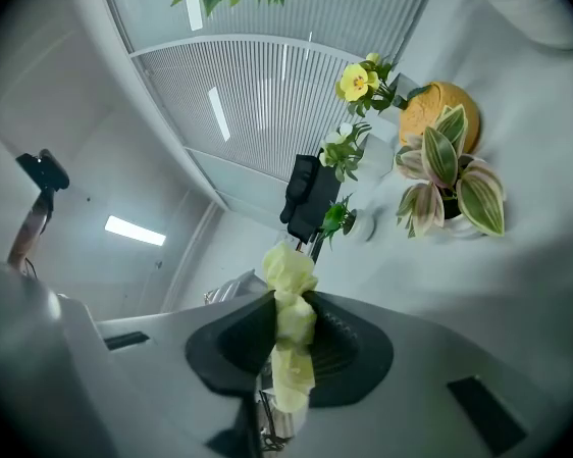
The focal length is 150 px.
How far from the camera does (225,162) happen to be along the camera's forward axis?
5.101ft

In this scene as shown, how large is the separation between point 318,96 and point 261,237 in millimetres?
3276

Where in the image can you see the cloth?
[290, 270]

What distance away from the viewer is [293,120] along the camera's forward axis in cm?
76.1

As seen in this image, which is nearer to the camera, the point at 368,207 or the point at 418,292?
the point at 418,292

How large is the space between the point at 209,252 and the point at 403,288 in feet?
13.102

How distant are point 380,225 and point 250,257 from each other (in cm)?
353.4

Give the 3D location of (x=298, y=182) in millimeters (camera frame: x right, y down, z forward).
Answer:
(82, -327, 1035)

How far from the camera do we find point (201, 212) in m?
3.352

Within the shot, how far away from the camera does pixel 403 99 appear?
0.104 metres

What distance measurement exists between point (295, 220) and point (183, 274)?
3197 mm

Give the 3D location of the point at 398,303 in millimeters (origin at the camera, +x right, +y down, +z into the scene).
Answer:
(125, 87, 144)

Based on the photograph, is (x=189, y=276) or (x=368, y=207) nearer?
(x=368, y=207)

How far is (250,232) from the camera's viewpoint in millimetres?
3669

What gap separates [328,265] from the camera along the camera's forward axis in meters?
0.441

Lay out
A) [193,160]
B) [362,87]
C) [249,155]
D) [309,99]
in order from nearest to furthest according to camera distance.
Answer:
[362,87], [309,99], [249,155], [193,160]

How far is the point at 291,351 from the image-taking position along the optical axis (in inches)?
3.58

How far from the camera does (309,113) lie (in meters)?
0.679
